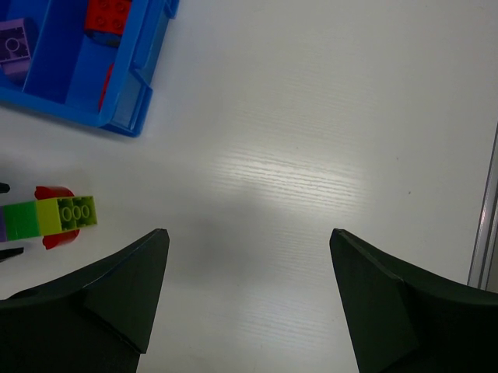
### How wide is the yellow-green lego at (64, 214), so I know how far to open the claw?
3.2 centimeters

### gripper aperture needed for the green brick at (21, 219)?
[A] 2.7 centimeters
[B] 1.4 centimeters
[A]

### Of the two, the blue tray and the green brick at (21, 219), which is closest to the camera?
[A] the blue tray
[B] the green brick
[B]

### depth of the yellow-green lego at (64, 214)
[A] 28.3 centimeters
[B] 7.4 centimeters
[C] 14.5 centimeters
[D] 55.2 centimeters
[A]

